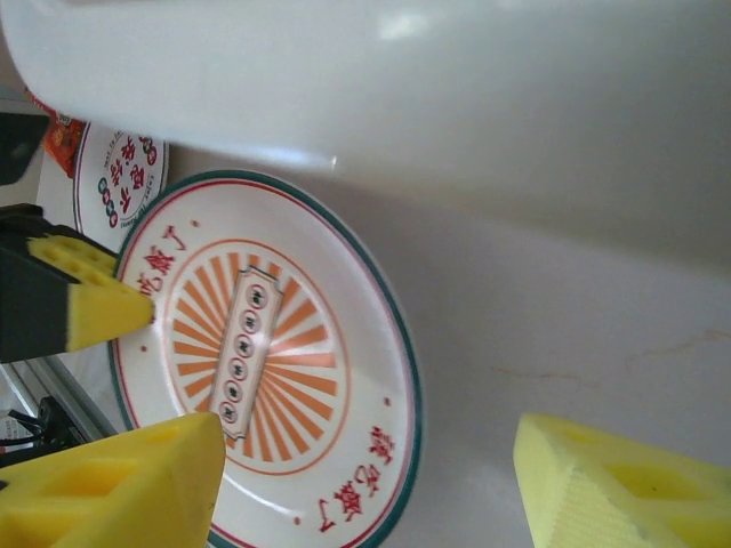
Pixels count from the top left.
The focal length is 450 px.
the plate at (278, 333) lateral side: left
gripper advance to level with the plate at (278, 333): 0.093 m
